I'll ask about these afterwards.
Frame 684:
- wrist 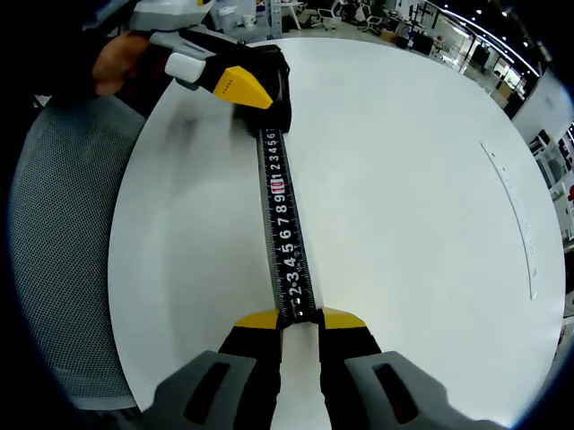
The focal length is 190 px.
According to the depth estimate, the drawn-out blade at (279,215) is 136 mm from the camera.
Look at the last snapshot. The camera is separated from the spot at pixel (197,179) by 168 mm.
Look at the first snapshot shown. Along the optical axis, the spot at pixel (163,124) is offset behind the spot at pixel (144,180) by 37 mm.
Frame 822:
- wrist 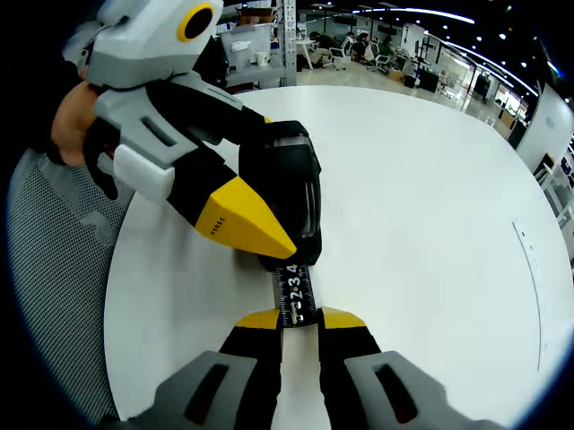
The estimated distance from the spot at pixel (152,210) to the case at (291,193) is 186 mm.
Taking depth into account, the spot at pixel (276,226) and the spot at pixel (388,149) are 218 mm apart.
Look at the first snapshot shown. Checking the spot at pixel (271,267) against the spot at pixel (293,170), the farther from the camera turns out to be the spot at pixel (293,170).
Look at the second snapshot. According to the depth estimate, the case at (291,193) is 96 mm from the camera.
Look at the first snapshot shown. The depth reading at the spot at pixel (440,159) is 176 mm.
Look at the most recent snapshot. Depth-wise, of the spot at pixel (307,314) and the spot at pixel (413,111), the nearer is the spot at pixel (307,314).
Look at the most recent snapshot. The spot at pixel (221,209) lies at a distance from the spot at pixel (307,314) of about 82 mm.
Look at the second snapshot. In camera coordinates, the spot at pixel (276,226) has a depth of 91 mm.
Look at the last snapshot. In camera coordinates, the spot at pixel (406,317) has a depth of 114 mm.
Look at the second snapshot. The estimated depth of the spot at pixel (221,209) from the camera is 74 mm.
